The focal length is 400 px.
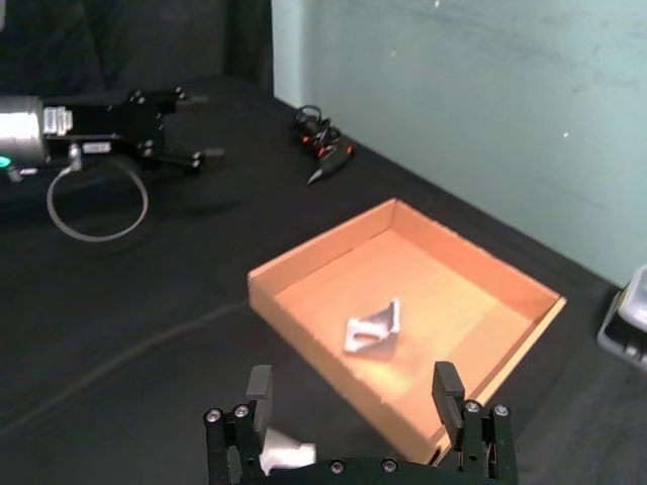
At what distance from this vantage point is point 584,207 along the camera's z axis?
0.681m

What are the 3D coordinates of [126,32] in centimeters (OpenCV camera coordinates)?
(-36.7, -39.5, 74.0)

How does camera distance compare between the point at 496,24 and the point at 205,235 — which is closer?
the point at 205,235

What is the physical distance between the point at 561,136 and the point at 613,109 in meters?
0.082

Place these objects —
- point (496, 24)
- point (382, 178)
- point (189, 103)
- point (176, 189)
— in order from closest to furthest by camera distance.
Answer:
point (189, 103)
point (176, 189)
point (382, 178)
point (496, 24)

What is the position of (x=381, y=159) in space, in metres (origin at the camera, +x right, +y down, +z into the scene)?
(0.090, -0.129, 0.611)

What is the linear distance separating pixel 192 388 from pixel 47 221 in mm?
273

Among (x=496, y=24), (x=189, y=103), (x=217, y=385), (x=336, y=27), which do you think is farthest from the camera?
(x=336, y=27)

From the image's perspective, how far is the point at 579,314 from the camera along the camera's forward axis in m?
0.397

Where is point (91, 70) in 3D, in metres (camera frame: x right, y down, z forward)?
(-0.436, -0.327, 0.743)

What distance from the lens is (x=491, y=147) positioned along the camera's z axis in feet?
2.528

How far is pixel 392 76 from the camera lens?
34.99 inches

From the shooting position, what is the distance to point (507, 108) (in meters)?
0.718

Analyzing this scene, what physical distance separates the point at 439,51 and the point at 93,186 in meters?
0.666

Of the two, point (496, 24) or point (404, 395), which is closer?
point (404, 395)

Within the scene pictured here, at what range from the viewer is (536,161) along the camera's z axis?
2.344ft

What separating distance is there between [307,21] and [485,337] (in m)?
0.960

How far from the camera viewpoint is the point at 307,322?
35.3 cm

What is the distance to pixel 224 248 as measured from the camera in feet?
1.382

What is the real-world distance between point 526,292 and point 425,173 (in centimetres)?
58.3

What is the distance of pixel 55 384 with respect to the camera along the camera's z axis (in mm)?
290

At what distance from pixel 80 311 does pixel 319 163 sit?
338mm

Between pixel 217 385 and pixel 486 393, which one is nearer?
pixel 486 393
